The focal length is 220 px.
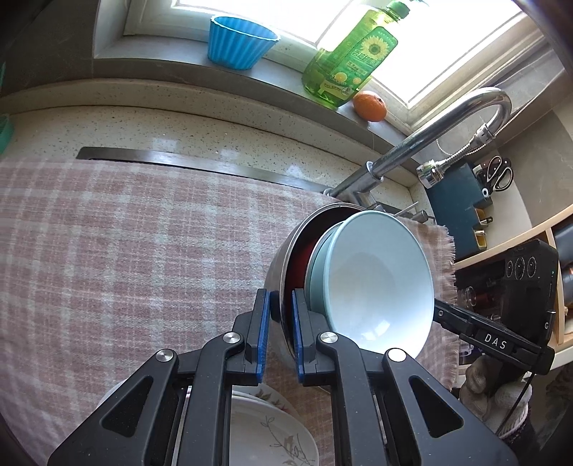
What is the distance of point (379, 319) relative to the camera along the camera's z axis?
0.15m

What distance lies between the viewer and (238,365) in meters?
0.07

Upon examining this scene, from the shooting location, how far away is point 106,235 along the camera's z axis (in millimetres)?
158

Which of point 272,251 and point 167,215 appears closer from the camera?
point 167,215

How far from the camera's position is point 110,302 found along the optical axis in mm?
141

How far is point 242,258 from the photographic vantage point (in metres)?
0.22

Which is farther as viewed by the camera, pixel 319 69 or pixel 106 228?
pixel 319 69

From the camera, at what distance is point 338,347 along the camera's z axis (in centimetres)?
7.5

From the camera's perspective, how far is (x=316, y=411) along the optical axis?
19.3 cm

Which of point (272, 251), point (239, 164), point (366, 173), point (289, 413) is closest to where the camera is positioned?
point (289, 413)

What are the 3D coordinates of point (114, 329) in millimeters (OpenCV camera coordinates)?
(-144, 78, 135)

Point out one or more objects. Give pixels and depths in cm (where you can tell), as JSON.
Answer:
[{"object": "green bottle", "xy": [347, 57], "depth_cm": 24.1}, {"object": "pink checked cloth", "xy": [125, 251], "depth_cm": 16.4}, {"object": "flowered plates", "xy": [272, 430]}, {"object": "blue fluted cup", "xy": [240, 43]}, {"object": "steel bowl", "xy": [275, 286]}, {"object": "red dish", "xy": [297, 267], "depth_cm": 13.7}]

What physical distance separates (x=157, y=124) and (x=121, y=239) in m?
0.20

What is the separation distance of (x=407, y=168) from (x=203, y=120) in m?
0.50

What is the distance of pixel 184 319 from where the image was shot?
0.17 meters

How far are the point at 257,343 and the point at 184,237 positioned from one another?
0.15m

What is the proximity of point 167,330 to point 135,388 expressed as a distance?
0.13 metres

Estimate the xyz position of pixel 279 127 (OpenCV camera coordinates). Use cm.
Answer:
(-0.5, -19.3, 35.1)
